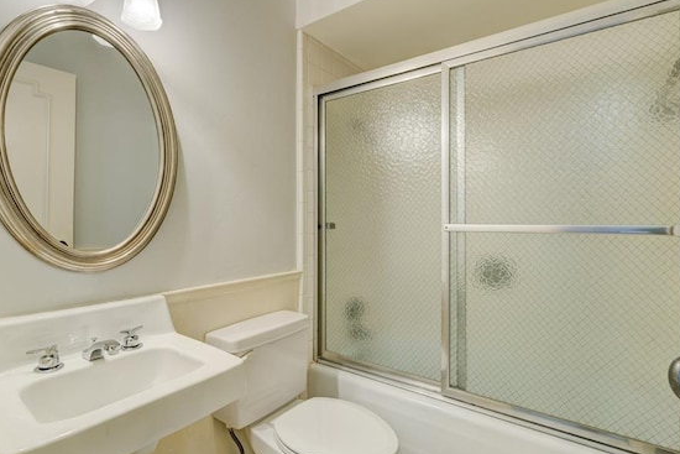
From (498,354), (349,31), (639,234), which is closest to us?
(639,234)

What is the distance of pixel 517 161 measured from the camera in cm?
136

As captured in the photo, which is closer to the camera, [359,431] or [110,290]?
[110,290]

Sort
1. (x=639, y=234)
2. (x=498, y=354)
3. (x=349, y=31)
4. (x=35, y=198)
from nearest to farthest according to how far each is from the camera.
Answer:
(x=35, y=198) → (x=639, y=234) → (x=498, y=354) → (x=349, y=31)

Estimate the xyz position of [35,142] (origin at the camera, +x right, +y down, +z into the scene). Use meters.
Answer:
(-0.82, -0.22, 0.98)

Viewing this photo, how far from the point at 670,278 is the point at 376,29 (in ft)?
5.11

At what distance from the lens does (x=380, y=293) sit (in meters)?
1.74

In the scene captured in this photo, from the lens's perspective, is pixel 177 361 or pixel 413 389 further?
pixel 413 389

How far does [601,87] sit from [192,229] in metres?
1.46

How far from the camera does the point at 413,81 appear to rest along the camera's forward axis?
5.27 ft

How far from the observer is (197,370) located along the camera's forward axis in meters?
0.94

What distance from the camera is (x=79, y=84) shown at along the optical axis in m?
1.08

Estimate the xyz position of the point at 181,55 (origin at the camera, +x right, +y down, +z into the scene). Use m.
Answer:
(-0.56, -0.61, 1.31)

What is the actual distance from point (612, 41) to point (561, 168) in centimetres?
41

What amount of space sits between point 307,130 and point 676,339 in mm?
1601

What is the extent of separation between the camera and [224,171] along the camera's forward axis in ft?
4.79

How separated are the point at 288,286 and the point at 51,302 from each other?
94cm

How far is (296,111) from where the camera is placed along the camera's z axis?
6.02 ft

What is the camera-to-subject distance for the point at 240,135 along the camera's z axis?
5.01 ft

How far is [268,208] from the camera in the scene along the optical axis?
5.48 ft

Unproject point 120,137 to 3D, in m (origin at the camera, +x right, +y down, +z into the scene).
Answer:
(-0.69, -0.28, 1.17)

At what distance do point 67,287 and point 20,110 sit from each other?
1.58 feet
